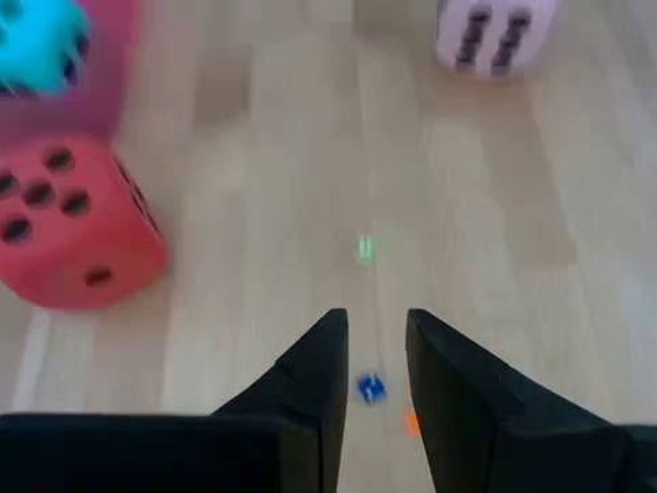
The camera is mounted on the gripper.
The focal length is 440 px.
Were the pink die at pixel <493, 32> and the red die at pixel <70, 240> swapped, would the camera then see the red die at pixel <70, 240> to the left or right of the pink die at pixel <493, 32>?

right

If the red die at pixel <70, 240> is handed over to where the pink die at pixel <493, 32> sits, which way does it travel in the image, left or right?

right

